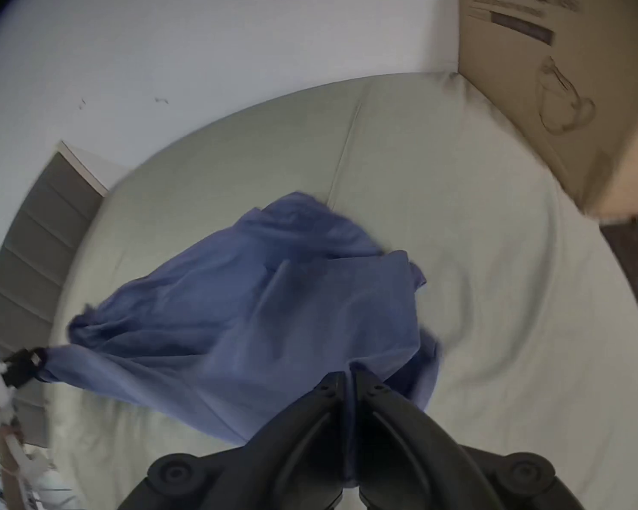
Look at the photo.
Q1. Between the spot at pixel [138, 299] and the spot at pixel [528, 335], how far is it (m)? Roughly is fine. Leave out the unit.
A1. 0.51

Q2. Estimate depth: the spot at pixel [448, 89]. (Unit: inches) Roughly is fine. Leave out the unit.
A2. 18

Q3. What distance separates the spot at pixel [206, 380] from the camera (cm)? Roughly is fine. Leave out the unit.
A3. 22

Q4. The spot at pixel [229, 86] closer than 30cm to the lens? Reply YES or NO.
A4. NO

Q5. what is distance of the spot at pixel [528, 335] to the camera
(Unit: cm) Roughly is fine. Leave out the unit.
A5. 17

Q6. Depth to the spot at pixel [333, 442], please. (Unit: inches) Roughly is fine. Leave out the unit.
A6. 3

